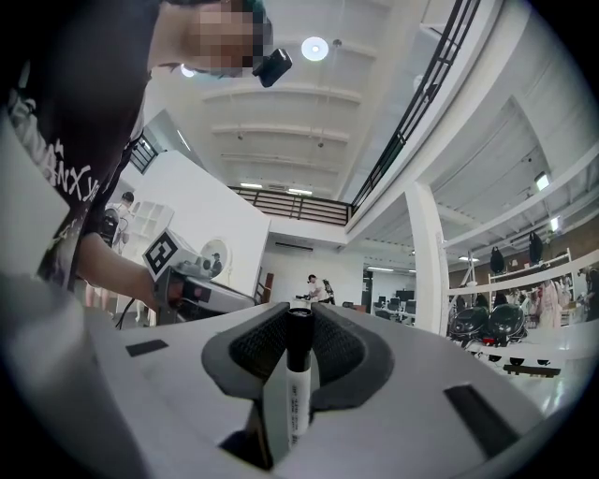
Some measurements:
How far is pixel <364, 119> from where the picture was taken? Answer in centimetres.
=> 318 cm.
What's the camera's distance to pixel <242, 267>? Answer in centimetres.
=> 193 cm.
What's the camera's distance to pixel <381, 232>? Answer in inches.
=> 128 in.
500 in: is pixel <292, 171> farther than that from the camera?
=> No.
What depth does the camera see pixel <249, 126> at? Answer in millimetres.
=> 4484 mm.
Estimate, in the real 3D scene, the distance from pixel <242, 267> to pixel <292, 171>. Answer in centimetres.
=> 582 cm.
